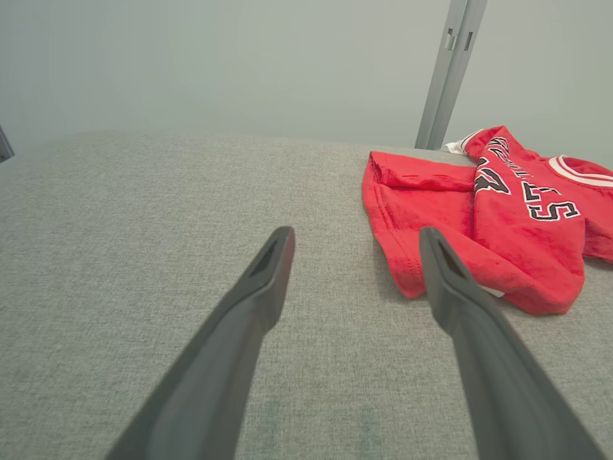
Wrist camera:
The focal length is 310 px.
3D distance between the metal post at 450,71 and the jersey at 513,218 ... 521mm
the jersey at 513,218-the metal post at 450,71 closer to camera ... The jersey
measured distance the point at 302,84 to the point at 1,92 ... 596mm
camera range to the point at 374,71 ... 627mm
depth at the point at 1,92 ... 652mm
viewer distance to the point at 302,84 ... 646mm
estimated depth of the point at 407,68 ... 620mm
the point at 329,312 camera depth ... 199mm
